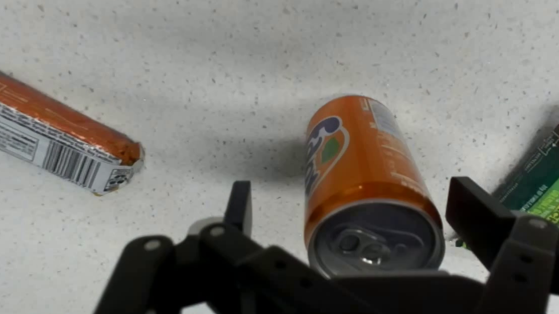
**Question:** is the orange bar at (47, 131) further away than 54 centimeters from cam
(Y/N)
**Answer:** N

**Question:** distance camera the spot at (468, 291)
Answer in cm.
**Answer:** 9.1

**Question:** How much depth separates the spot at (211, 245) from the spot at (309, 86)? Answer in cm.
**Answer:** 11.1

